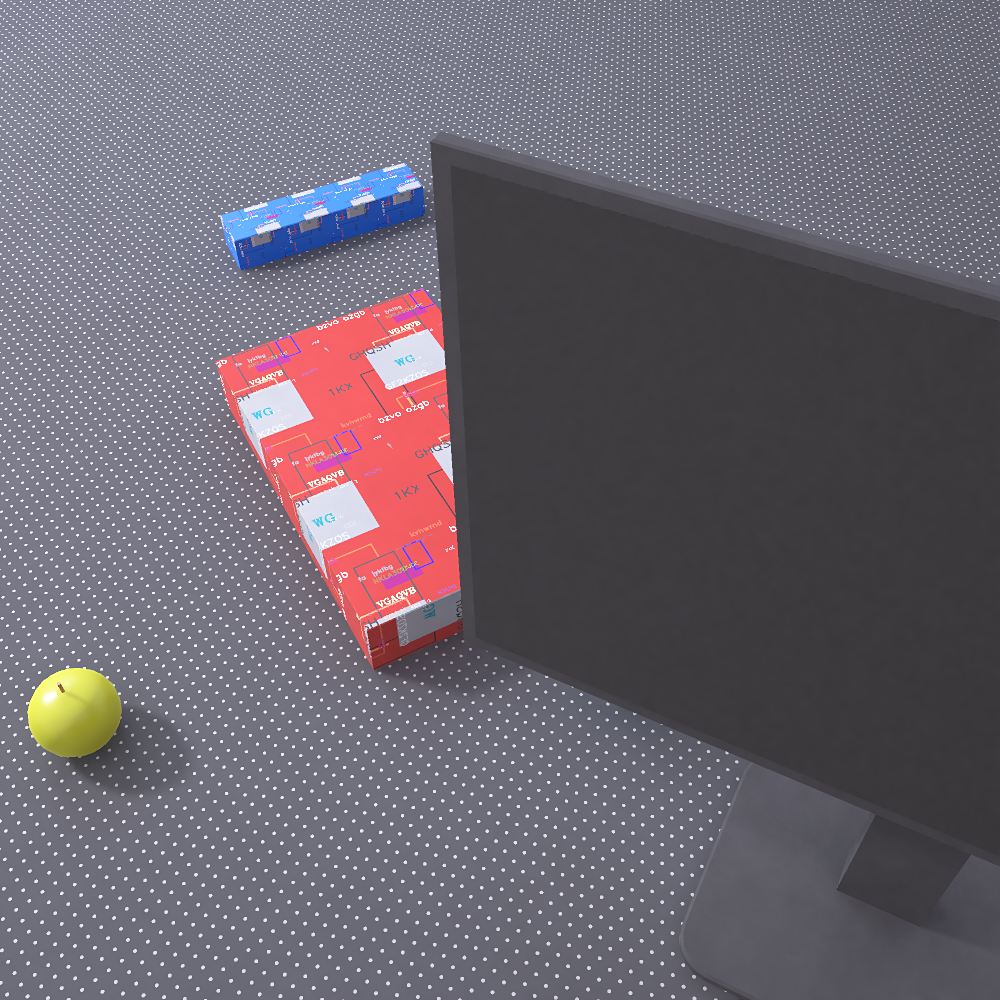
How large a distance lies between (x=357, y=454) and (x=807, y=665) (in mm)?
475

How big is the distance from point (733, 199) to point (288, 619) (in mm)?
687

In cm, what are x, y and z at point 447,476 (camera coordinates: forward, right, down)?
(95.1, -4.2, -1.9)

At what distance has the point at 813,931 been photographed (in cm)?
75.6

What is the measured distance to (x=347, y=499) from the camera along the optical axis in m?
0.937

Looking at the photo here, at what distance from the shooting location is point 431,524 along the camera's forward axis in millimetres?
919

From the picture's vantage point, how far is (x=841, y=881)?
76.2cm

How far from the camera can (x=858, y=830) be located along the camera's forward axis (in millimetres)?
800

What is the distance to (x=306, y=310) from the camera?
1.168 m

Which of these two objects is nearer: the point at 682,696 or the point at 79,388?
the point at 682,696

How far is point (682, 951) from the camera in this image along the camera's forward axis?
75.1 cm

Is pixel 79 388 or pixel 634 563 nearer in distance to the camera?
pixel 634 563

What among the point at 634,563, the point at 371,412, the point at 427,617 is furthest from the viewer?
the point at 371,412

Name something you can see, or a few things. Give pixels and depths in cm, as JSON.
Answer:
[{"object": "box", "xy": [363, 464], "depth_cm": 96.1}]

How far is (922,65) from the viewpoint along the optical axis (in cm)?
144.5

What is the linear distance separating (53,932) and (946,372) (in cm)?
65.9

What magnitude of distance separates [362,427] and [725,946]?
49.3cm

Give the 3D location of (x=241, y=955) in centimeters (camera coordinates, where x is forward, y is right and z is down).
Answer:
(76.1, -16.7, 29.5)
